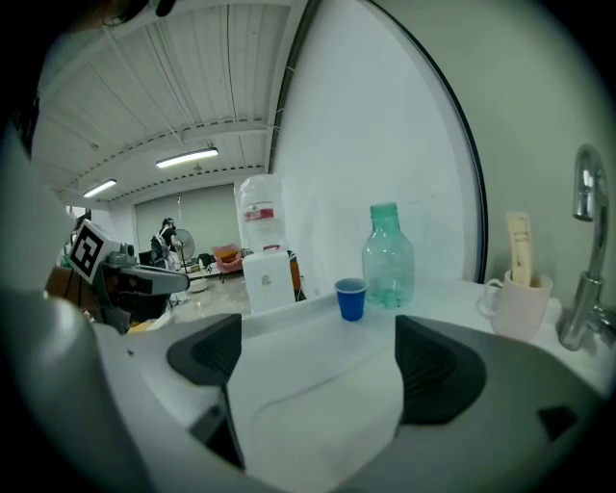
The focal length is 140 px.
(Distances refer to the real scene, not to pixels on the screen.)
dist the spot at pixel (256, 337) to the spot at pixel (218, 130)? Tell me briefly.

2.97 m or so.

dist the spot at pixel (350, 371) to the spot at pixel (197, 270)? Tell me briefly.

3.68 m or so.

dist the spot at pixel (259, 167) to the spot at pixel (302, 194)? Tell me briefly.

3.15 m or so.

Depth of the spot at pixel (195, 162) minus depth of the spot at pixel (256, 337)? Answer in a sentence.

The spot at pixel (195, 162) is 2.43 m farther back.

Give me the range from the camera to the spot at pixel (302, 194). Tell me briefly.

1.32 m or so.

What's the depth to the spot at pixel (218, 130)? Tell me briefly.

Depth: 1.80 m.

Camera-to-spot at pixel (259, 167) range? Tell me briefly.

Roughly 3.62 m.

